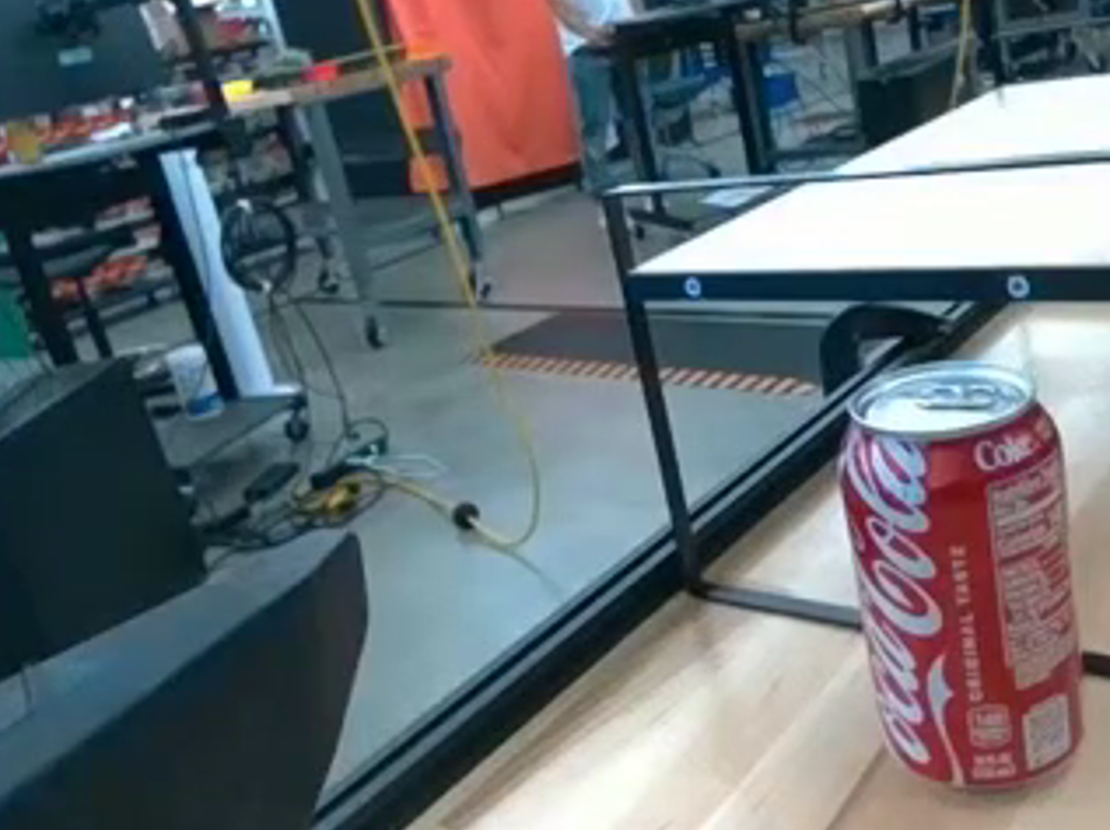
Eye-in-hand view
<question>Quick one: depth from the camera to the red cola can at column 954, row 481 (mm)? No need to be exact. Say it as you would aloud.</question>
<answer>Three hundred nine millimetres</answer>
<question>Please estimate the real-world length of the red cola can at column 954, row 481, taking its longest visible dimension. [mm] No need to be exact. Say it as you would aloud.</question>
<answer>One hundred twenty-six millimetres</answer>
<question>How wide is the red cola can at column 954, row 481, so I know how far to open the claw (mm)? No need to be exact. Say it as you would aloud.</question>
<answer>Sixty millimetres</answer>
